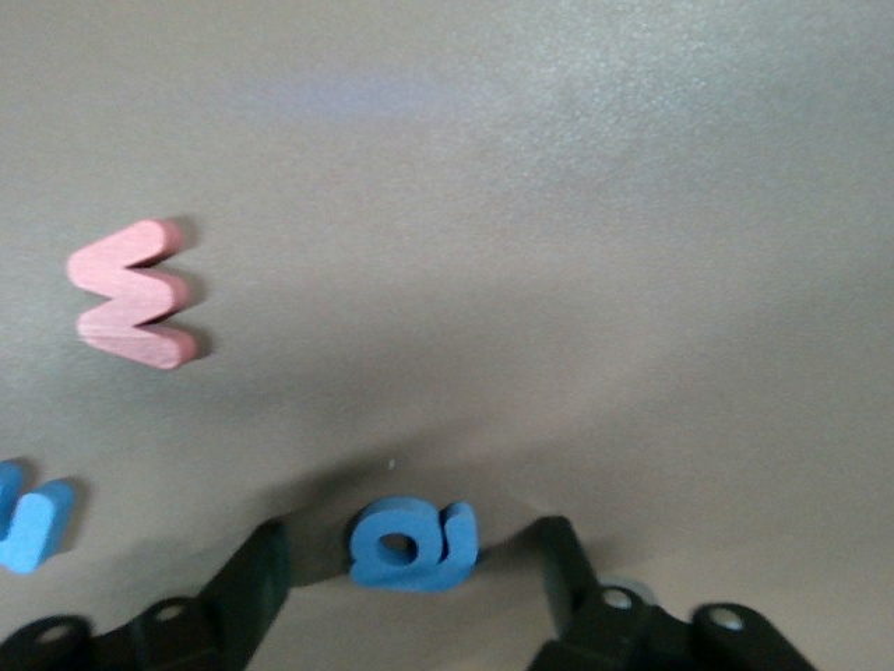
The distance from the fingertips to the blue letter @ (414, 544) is 1.9cm.
